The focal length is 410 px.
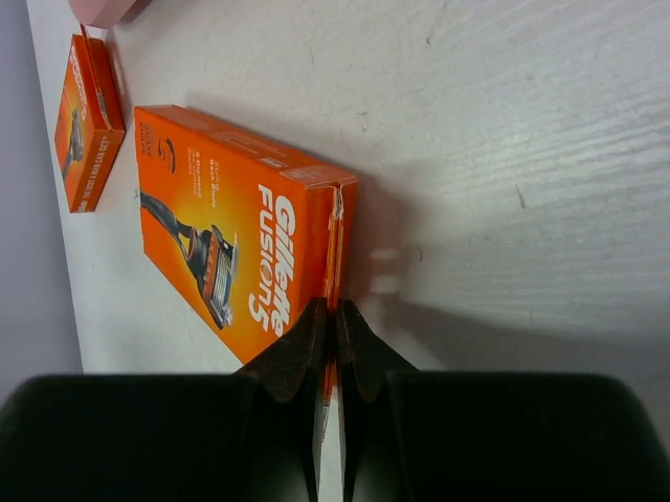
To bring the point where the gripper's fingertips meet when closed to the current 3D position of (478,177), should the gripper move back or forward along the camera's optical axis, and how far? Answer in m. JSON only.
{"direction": "back", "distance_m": 0.030}

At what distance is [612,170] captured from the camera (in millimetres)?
94

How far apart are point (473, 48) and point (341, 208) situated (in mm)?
62

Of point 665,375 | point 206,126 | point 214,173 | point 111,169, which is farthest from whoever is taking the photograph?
point 111,169

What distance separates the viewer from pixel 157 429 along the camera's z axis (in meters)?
0.031

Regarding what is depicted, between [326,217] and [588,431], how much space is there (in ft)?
0.373

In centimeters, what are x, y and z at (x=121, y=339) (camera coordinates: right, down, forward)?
(-23.3, 9.9, 45.2)

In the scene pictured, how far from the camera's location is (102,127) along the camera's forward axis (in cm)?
34.6

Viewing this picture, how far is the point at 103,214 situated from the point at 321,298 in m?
0.406

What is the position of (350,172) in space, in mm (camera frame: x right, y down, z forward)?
(7, -30, 158)

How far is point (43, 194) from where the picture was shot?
0.676m

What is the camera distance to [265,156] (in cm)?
16.2

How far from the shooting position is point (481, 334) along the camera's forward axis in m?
0.124

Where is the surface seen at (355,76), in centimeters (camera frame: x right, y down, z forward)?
(0.8, -6.3, 15.0)

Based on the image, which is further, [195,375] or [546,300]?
[546,300]

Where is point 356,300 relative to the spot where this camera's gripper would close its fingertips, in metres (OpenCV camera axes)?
(0.012, 0.001, 0.014)

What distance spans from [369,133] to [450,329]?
0.074 meters

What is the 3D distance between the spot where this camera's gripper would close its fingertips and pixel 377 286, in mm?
21

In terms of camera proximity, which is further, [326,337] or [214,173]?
[214,173]

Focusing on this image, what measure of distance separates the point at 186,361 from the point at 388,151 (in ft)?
0.798

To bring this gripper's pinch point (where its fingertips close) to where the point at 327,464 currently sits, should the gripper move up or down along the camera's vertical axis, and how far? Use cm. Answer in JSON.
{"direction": "down", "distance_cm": 8.2}

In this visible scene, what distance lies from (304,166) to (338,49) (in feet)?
0.154

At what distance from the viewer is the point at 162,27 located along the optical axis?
275 mm

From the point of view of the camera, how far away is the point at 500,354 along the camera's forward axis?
0.394ft

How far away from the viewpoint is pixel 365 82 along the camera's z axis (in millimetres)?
147

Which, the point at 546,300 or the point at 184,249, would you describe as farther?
the point at 184,249

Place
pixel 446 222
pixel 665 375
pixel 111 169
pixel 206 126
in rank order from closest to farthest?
pixel 665 375 → pixel 446 222 → pixel 206 126 → pixel 111 169
